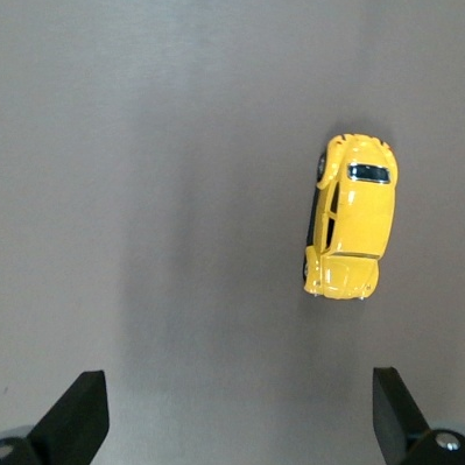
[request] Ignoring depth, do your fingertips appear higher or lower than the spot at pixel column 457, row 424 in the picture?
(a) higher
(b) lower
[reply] a
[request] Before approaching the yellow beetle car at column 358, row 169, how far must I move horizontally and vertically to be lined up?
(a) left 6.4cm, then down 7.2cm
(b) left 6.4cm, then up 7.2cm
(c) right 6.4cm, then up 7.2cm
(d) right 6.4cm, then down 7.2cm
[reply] c
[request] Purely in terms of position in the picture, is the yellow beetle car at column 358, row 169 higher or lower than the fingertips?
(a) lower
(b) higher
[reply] b
